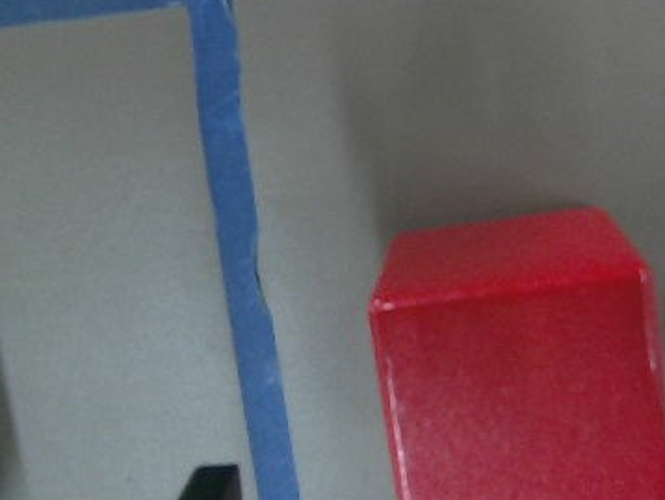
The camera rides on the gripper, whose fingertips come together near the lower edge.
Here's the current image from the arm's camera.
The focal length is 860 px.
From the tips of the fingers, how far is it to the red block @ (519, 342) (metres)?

0.030 m

